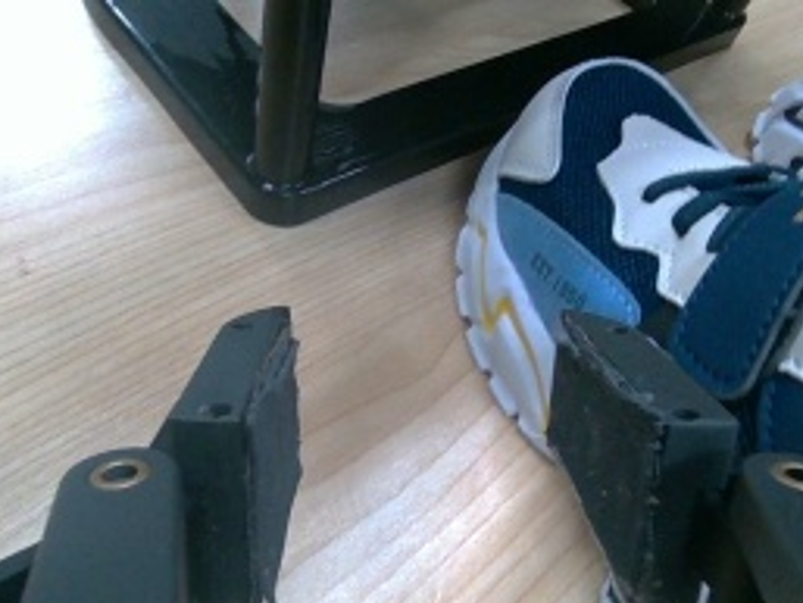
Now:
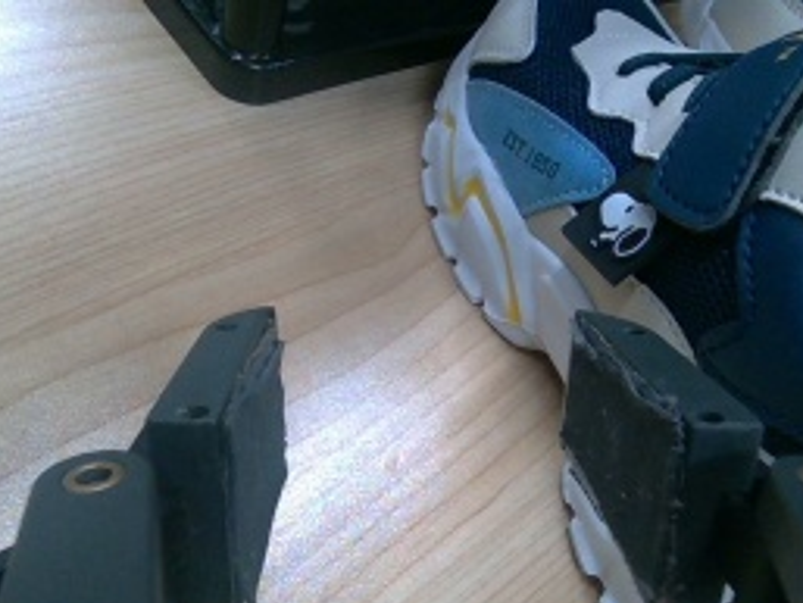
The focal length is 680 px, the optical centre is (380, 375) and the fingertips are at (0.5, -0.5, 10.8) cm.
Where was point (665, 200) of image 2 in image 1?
[686, 359]
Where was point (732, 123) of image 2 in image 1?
[751, 286]
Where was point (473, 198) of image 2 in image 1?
[504, 317]
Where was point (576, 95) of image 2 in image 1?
[601, 221]
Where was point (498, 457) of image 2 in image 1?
[536, 582]
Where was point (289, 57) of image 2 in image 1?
[319, 181]
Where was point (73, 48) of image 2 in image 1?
[122, 187]
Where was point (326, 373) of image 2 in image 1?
[361, 510]
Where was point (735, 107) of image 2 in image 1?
[754, 268]
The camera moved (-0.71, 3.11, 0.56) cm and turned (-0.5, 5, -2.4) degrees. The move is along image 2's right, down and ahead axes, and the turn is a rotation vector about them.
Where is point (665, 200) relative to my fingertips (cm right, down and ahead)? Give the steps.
Same point in image 1: (686, 359)
Lens distortion: small
Corrected for the turn = (686, 359) rotated by (0.5, -5, 2.4) degrees = (618, 365)
Shift in y = 365 − 200 = 165 px
Pixels from centre = 365 − 375 = -10 px
Depth = (focal length × move down − pixels from centre × move ahead) ÷ shift = (680 × 3.11 − (-10) × 0.56) ÷ 165 = (2114.8 − (-5.6)) ÷ 165 = 2120.4 ÷ 165 = 12.9 cm
Right of the camera = (x − centre x) × depth ÷ focal length = (665 − 380) × 12.9 ÷ 680 = 5.4 cm
Down from the camera = (y − centre y) × depth ÷ focal length = (200 − 375) × 12.9 ÷ 680 = -3.3 cm
Offset = (right, down, depth) − fingertips = (5.4, -3.3, 12.9) − (0.5, -0.5, 10.8) = (4.9, -2.8, 2.1) cm
Would closing now pinch that exact spot? no
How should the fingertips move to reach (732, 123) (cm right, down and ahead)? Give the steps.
Same point in image 1: (751, 286)
Lens distortion: small
Corrected for the turn = (751, 286) rotated by (0.5, -5, 2.4) degrees = (681, 298)
Shift in y = 298 − 123 = 175 px
Pixels from centre = 298 − 375 = -77 px
Depth = (focal length × move down − pixels from centre × move ahead) ÷ shift = (680 × 3.11 − (-77) × 0.56) ÷ 175 = (2114.8 − (-43.12)) ÷ 175 = 2157.92 ÷ 175 = 12.3 cm
Right of the camera = (x − centre x) × depth ÷ focal length = (732 − 380) × 12.3 ÷ 680 = 6.4 cm
Down from the camera = (y − centre y) × depth ÷ focal length = (123 − 375) × 12.3 ÷ 680 = -4.6 cm
Offset = (right, down, depth) − fingertips = (6.4, -4.6, 12.3) − (0.5, -0.5, 10.8) = (5.9, -4.1, 1.5) cm
Would closing now pinch that exact spot? no
